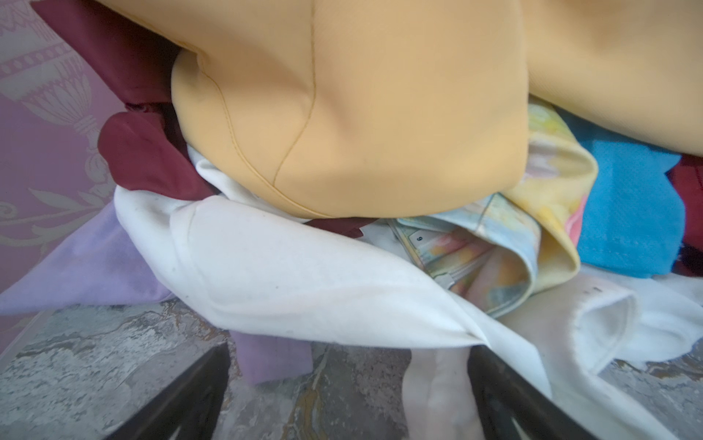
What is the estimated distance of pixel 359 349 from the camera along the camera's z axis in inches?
5.84

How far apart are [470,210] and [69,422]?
22.6 centimetres

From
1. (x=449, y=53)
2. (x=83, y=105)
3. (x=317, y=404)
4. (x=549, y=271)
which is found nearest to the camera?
(x=449, y=53)

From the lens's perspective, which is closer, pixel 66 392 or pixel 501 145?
pixel 501 145

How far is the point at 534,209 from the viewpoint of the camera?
3.92 inches

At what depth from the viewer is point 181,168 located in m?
0.124

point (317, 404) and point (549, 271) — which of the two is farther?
point (317, 404)

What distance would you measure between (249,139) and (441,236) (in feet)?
0.363

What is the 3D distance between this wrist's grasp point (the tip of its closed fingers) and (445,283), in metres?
0.068

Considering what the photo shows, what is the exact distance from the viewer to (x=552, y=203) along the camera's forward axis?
0.326 ft

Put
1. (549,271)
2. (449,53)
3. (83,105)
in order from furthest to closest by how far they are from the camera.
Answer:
1. (83,105)
2. (549,271)
3. (449,53)

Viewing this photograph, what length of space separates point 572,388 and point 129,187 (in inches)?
8.03

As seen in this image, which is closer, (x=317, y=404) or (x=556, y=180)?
(x=556, y=180)

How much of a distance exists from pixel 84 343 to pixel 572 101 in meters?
0.302

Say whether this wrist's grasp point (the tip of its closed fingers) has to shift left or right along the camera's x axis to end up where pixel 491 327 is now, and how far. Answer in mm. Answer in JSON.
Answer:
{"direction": "right", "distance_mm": 50}

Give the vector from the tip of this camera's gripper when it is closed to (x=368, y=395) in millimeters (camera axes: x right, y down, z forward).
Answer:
(12, 40, 40)

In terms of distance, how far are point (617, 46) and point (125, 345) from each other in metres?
0.302

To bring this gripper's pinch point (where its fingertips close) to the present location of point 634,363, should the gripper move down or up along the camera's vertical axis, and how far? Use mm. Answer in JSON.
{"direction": "down", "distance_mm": 30}

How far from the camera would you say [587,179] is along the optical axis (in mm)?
101

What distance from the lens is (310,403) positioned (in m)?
0.133

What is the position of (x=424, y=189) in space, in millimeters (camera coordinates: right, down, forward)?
(25, -8, 83)

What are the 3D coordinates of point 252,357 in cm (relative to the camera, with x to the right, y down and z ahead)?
(-5.6, 7.6, 14.3)

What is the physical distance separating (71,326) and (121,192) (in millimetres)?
106

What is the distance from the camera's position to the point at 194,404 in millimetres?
75

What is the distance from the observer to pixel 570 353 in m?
0.078

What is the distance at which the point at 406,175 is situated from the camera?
8.1 cm

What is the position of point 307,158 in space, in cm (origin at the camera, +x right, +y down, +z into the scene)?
(-1.5, -2.0, 9.1)
